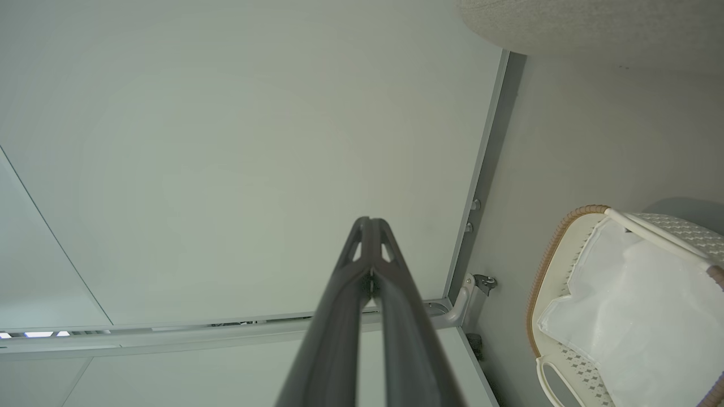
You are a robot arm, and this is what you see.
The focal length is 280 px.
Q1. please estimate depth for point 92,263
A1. The depth of point 92,263 is 76.9 cm.

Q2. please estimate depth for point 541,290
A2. The depth of point 541,290 is 45.6 cm.

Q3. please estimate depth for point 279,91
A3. The depth of point 279,91 is 62.0 cm.

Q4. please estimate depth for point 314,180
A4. The depth of point 314,180 is 73.5 cm.

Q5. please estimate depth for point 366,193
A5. The depth of point 366,193 is 77.1 cm.

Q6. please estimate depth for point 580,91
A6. The depth of point 580,91 is 51.5 cm.

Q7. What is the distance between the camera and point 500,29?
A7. From the viewpoint of this photo, point 500,29 is 29.1 cm away.

